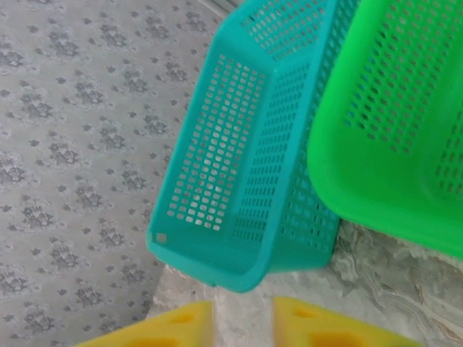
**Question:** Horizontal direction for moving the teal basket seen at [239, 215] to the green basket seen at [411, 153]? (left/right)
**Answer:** Right.

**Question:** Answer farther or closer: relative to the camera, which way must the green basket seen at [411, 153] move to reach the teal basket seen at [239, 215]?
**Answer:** Farther.

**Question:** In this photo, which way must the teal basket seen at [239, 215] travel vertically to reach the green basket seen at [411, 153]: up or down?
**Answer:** Up.

